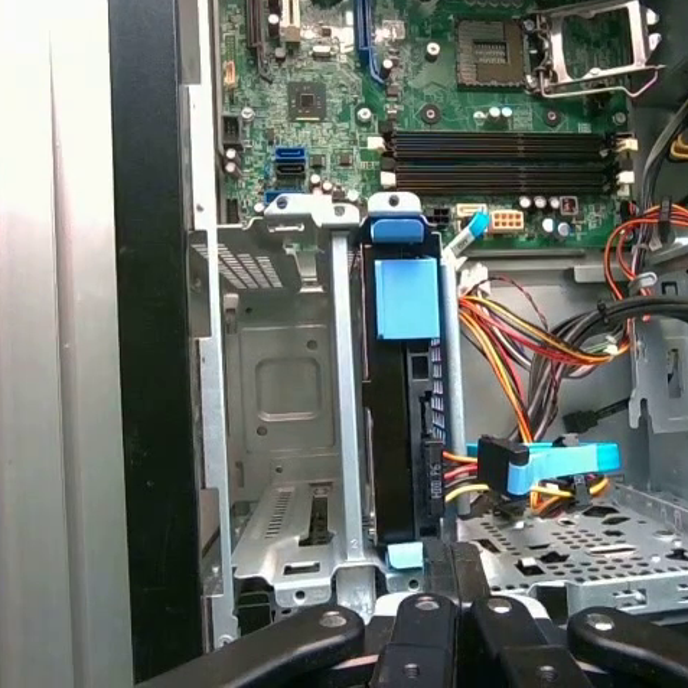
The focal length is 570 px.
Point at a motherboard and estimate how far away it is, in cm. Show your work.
Location: (358, 95)
Edges: (221, 124), (629, 124)
Apparent size = 629 - 221 = 408 px
Real size ≈ 24.2 cm
Depth = focal length * real size / apparent size = 570 * 24.2 / 408 = 33.8 cm
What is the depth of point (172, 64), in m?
0.16
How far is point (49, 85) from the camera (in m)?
0.32
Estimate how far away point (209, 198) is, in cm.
17.0
